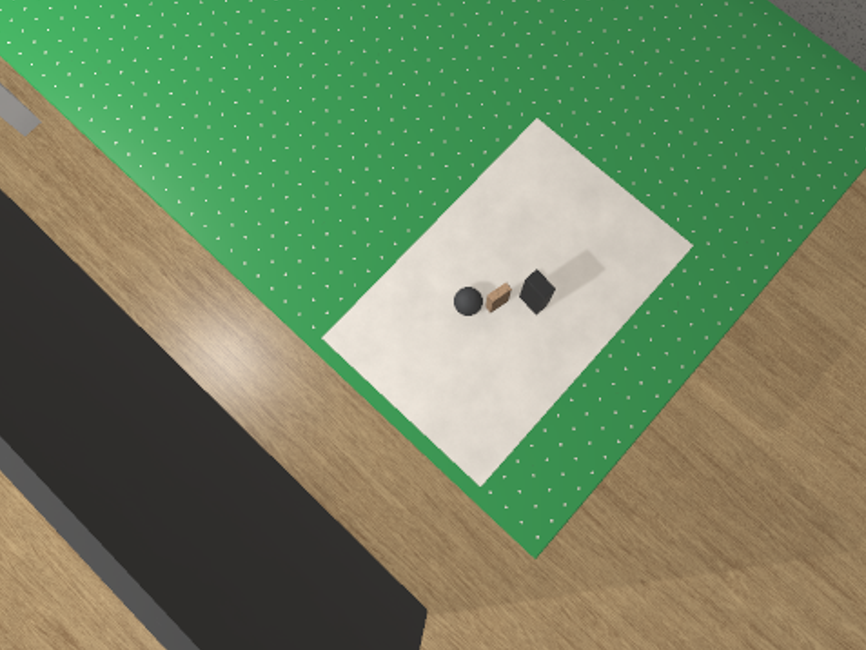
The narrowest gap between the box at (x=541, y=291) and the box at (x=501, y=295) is 1.6 centimetres.
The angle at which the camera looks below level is 78°.
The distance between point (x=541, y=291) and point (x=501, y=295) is 5.5 centimetres.
